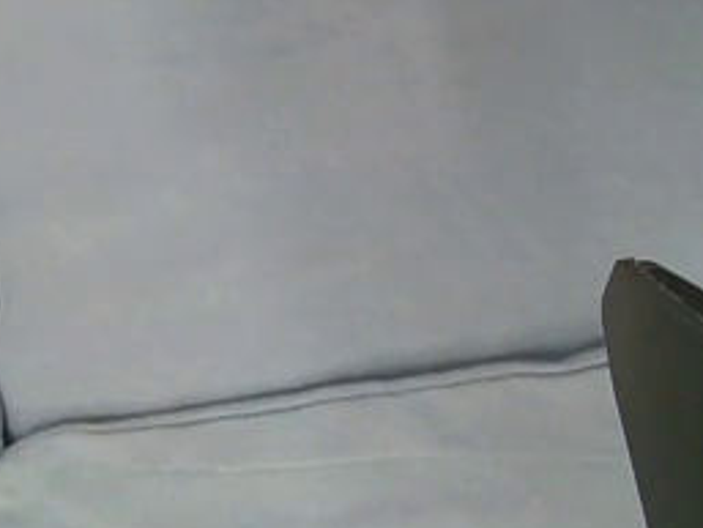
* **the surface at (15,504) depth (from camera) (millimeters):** 424
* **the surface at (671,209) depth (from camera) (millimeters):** 276
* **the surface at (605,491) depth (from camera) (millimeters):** 312
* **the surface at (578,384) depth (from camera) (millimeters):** 304
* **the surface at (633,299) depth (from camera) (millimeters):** 141
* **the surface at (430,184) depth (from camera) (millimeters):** 303
